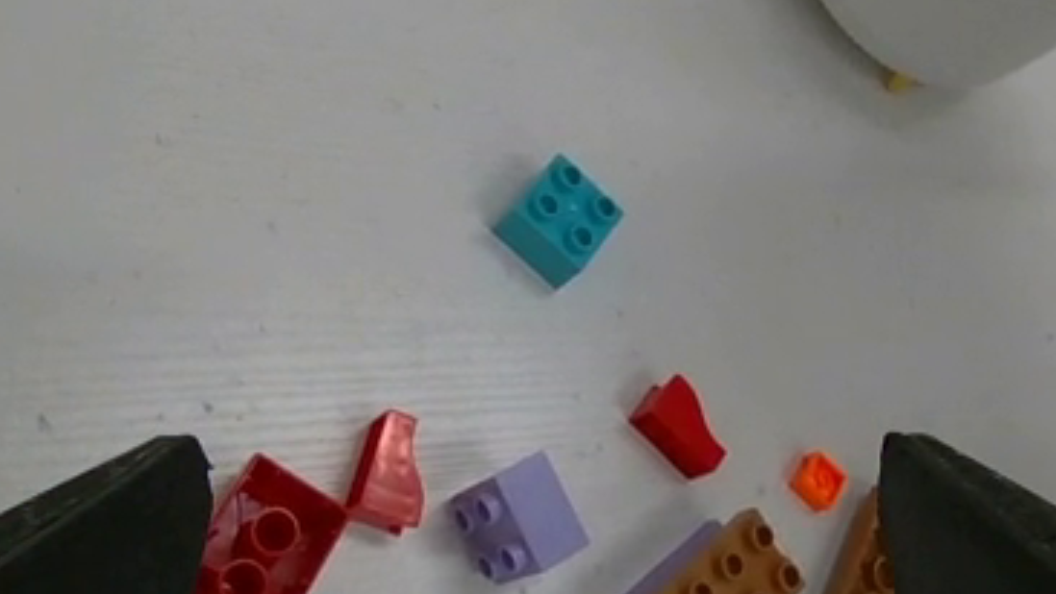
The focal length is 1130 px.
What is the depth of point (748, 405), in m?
0.42
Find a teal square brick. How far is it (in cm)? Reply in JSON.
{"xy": [561, 220], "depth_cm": 38.6}
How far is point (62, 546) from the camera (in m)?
0.11
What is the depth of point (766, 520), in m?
0.41
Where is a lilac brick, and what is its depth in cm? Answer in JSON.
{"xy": [517, 520], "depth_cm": 32.9}
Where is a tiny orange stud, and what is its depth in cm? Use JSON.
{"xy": [817, 480], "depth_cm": 42.2}
